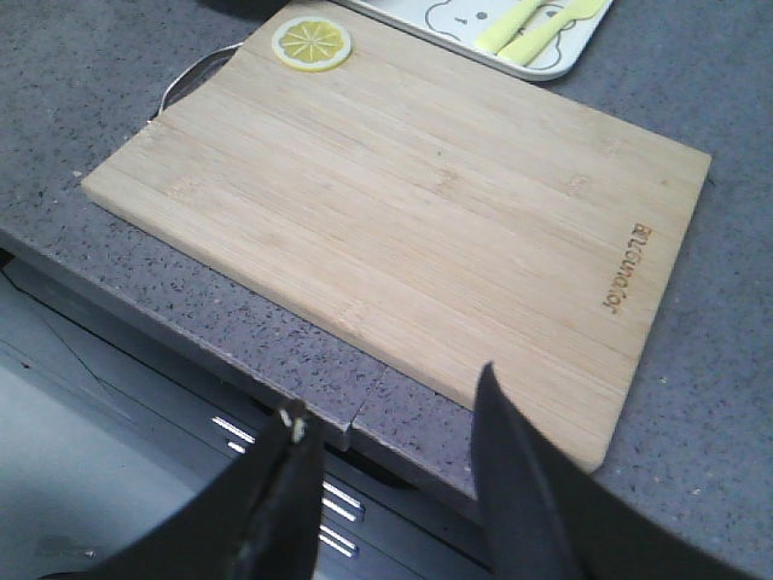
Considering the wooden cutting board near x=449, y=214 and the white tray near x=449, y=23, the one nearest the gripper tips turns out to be the wooden cutting board.
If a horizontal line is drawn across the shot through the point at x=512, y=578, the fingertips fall above it.
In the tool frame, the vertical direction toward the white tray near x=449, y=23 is up.
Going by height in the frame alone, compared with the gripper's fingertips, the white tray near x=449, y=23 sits higher.
